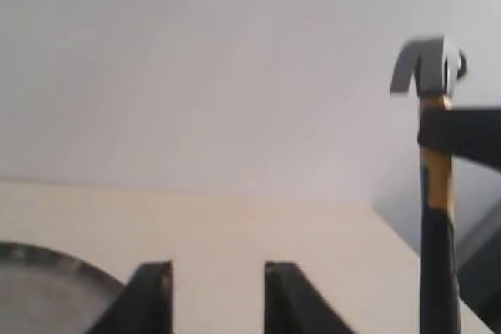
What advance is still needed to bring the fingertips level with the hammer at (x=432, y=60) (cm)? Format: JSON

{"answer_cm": 22.9}

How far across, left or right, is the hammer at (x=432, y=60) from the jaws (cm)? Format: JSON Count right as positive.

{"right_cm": 11.7}

